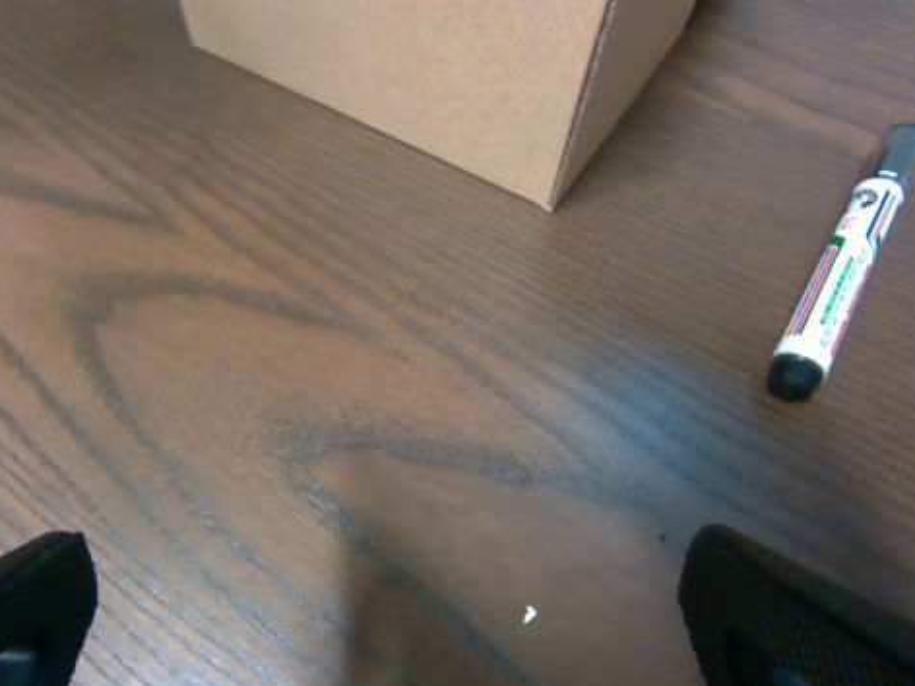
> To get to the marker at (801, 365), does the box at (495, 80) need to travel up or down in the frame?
down
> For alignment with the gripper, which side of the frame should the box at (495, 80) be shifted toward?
left
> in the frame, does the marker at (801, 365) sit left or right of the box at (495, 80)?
right
